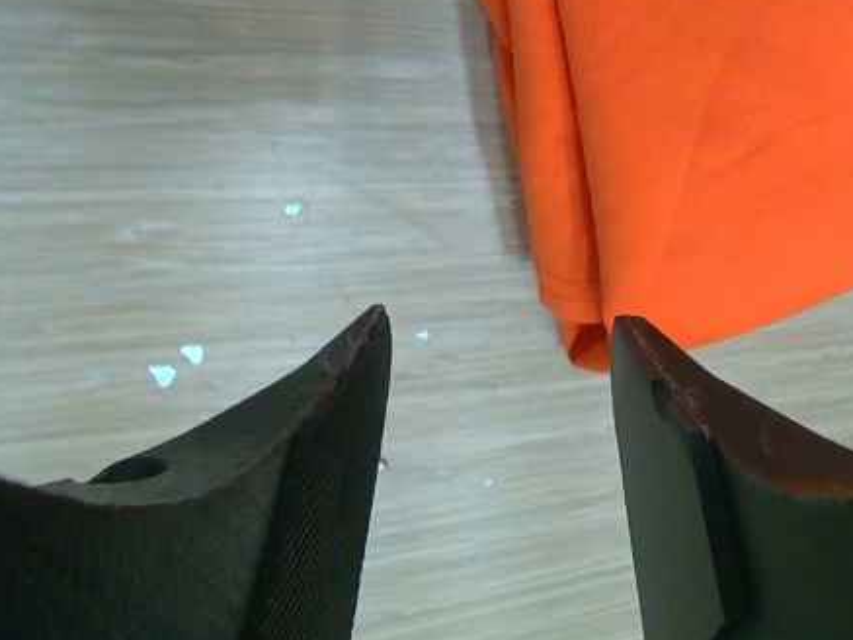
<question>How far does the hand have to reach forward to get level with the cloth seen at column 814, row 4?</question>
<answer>Looks like 8.6 centimetres.</answer>
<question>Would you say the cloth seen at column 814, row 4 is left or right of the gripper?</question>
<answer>Right, that's it.</answer>
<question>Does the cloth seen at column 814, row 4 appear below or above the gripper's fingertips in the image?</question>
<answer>In the image, the cloth seen at column 814, row 4 is above the gripper's fingertips.</answer>
